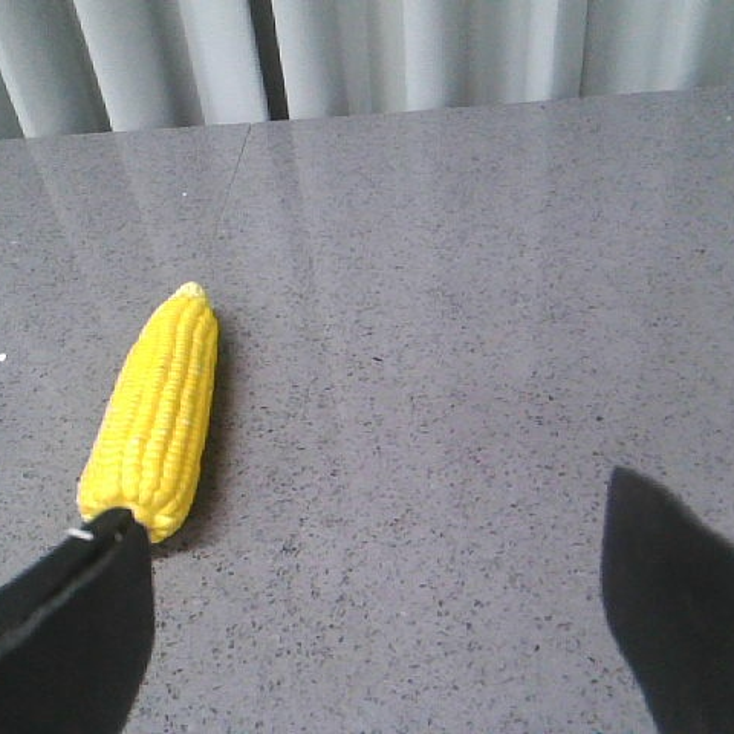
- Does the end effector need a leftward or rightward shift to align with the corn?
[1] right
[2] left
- 2
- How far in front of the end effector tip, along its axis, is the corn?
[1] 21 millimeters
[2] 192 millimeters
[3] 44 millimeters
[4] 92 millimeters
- 2
